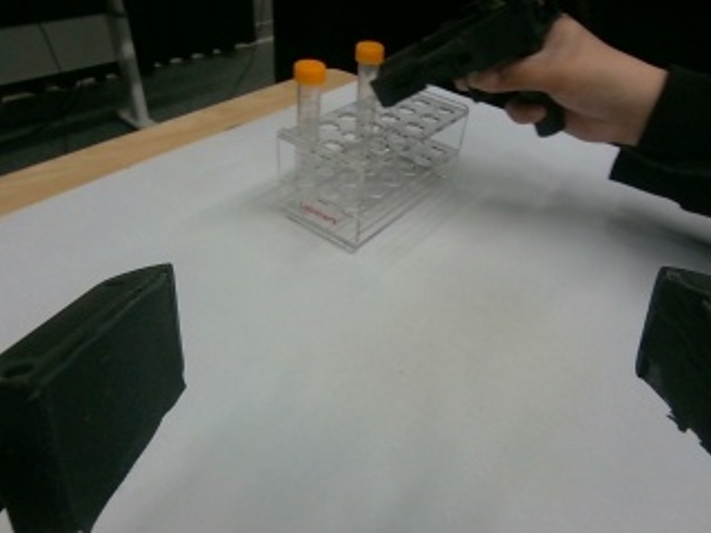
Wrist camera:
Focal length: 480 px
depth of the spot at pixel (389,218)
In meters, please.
0.403m.
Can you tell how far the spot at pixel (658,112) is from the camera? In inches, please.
13.3in.
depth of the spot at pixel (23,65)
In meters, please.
1.499m.
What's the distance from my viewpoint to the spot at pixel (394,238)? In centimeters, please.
38.5cm.
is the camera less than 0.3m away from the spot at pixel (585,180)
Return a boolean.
False
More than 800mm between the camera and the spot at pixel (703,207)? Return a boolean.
False
